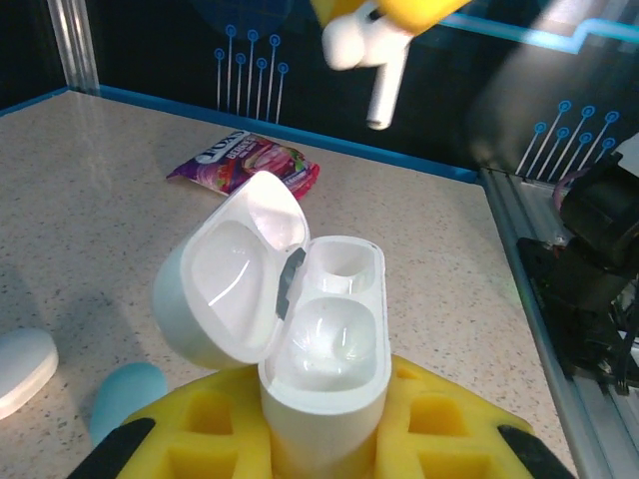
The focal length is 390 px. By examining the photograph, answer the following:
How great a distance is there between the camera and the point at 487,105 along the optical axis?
0.611 m

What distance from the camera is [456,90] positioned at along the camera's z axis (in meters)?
0.608

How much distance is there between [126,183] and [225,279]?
45.8cm

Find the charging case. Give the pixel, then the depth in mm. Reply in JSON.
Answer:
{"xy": [324, 339], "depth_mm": 70}

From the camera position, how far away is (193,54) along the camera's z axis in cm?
65.3

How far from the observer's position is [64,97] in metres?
0.626

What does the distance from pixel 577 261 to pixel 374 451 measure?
15.52 inches

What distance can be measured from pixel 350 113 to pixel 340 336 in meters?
0.634

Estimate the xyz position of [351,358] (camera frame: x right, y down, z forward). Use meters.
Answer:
(0.006, 0.020, 0.066)

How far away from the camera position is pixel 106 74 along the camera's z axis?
703 millimetres

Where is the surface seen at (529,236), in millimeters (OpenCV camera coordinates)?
(278, -4, 511)

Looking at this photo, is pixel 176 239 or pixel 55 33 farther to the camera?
pixel 55 33

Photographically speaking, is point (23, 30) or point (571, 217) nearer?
point (571, 217)

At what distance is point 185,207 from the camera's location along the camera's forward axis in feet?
1.449

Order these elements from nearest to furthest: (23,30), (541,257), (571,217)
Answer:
(571,217) < (541,257) < (23,30)

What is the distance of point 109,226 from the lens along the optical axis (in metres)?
0.395

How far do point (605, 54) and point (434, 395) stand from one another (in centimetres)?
67.8

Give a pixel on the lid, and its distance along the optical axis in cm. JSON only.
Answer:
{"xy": [238, 280], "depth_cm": 6.5}

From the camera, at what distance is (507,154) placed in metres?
0.648
